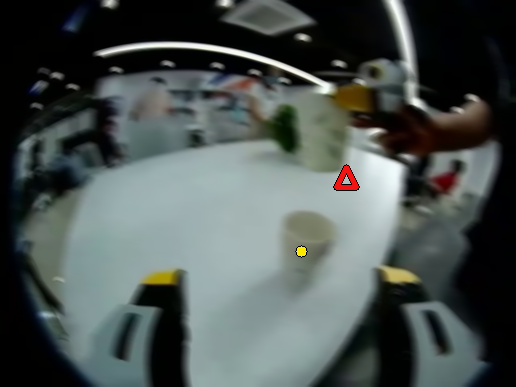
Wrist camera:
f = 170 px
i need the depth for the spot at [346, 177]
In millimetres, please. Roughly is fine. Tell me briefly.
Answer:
Depth: 801 mm.
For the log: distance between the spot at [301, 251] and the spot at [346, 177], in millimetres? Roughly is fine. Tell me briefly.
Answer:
roughly 700 mm
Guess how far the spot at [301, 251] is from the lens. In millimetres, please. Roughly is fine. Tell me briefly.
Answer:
202 mm, roughly.
